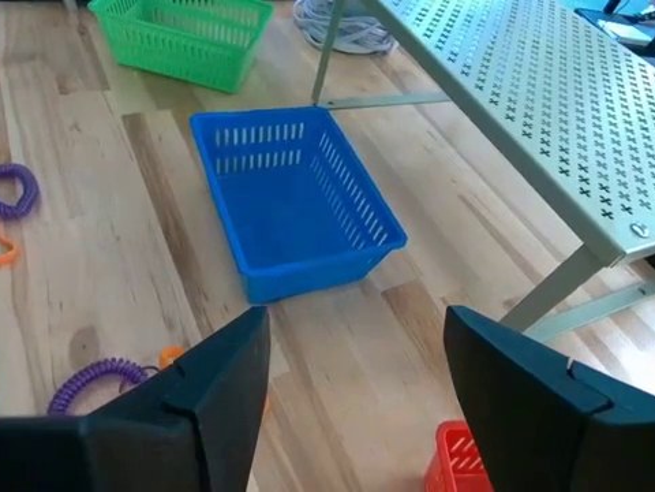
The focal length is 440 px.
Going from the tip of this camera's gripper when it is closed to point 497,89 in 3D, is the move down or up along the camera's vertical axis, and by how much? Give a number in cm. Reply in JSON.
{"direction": "up", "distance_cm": 11.9}

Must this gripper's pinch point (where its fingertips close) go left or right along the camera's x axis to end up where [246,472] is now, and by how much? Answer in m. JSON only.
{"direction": "left", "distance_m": 0.025}

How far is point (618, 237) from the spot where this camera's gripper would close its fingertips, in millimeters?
168

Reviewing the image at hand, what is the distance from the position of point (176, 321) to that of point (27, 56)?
33.4cm

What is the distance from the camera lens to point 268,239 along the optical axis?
1.120ft

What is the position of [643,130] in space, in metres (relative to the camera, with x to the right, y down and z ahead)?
(0.209, -0.076, 0.292)

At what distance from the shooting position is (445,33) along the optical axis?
0.324 metres

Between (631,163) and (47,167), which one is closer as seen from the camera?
(631,163)

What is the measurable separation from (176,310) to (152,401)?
0.241 metres

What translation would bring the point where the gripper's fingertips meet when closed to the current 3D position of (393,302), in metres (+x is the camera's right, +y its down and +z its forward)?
(0.039, 0.024, 0.221)

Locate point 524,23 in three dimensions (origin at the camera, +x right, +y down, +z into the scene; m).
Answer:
(0.166, -0.187, 0.371)

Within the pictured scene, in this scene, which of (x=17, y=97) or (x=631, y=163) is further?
(x=17, y=97)

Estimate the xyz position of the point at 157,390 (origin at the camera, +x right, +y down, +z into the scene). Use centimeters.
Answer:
(-2.5, 2.1, 6.4)

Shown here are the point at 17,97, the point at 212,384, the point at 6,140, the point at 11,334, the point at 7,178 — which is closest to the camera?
the point at 212,384

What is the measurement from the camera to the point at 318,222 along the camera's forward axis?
361mm

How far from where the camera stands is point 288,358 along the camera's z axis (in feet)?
0.934

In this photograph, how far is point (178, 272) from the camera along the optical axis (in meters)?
0.307

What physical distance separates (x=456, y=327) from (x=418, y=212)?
309mm

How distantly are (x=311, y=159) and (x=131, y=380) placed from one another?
22.9cm

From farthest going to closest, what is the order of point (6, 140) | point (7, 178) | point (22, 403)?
point (6, 140) > point (7, 178) > point (22, 403)

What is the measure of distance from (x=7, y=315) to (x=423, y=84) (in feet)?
1.604

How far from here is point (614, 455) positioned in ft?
0.177

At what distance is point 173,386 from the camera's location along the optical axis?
6.5cm

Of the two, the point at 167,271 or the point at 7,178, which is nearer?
the point at 167,271

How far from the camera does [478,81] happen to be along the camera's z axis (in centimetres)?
28.6

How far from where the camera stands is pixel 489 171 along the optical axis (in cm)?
46.1

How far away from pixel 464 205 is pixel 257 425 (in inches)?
14.47
